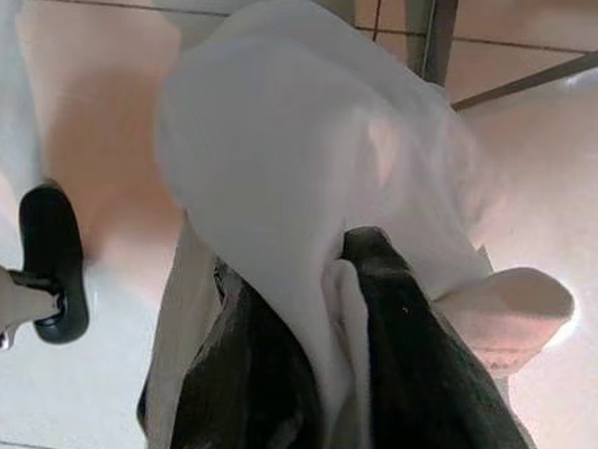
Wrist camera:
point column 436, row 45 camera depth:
56.8 cm.
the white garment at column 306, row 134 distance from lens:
9.0 cm.
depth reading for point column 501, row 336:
10.0 cm.
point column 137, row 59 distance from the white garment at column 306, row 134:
54.5 cm.
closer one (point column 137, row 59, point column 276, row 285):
Point column 276, row 285.
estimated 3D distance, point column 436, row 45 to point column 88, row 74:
38.0 cm.
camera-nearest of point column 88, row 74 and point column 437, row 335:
Point column 437, row 335.
